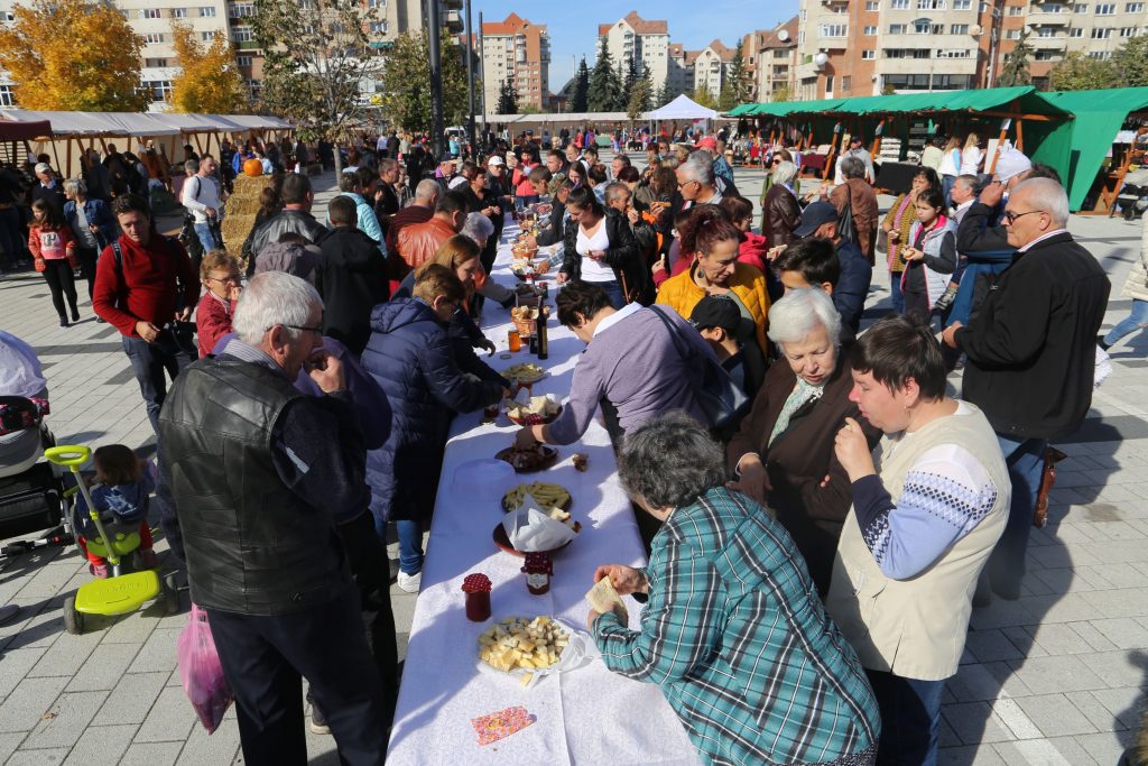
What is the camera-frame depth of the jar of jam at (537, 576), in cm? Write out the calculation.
Edge pixels: (537, 552), (537, 595)
Physical size across the line of sight ≈ 15.3 cm
Size in the image = 595 − 552 = 43 px
Focal length ≈ 720 px
Depth = focal length × physical size ÷ size in the image = 720 × 15.3 ÷ 43 = 256.2 cm
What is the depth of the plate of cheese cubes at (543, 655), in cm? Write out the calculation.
Edge pixels: (477, 650), (594, 650)
Physical size across the line of sight ≈ 36.1 cm
Size in the image = 594 − 477 = 117 px
Depth = focal length × physical size ÷ size in the image = 720 × 36.1 ÷ 117 = 222.2 cm
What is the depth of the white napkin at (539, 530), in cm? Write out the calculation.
Edge pixels: (506, 535), (574, 530)
Physical size across the line of sight ≈ 24.8 cm
Size in the image = √((574 − 506)² + (535 − 530)²) = 68 px
Depth = focal length × physical size ÷ size in the image = 720 × 24.8 ÷ 68 = 262.6 cm
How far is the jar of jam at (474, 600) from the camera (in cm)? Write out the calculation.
Edge pixels: (477, 572), (476, 622)
Physical size across the line of sight ≈ 16.6 cm
Size in the image = √((477 − 476)² + (622 − 572)²) = 50 px
Depth = focal length × physical size ÷ size in the image = 720 × 16.6 ÷ 50 = 239.0 cm
